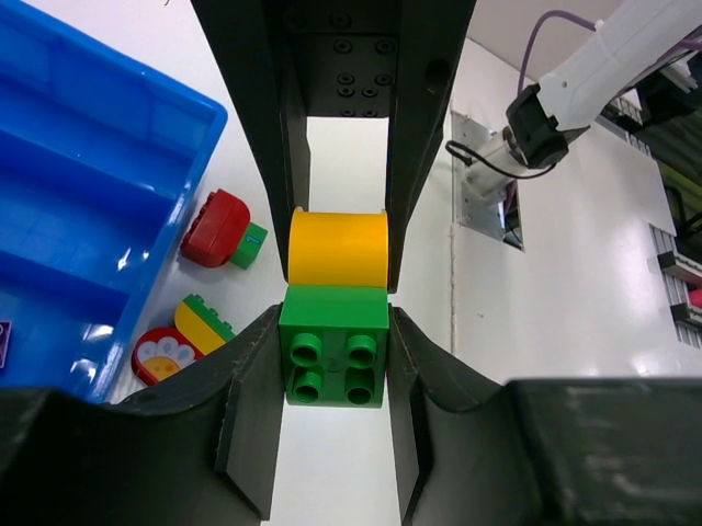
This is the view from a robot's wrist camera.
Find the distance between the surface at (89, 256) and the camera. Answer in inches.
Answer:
approx. 13.5 inches
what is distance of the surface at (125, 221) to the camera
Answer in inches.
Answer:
approx. 14.4 inches
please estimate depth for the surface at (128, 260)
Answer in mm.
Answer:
approx. 358 millimetres
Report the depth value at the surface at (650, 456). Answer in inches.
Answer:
approx. 1.2 inches
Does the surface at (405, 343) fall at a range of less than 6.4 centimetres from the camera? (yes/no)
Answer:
no
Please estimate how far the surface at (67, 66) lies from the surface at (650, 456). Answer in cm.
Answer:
approx. 43.2 centimetres
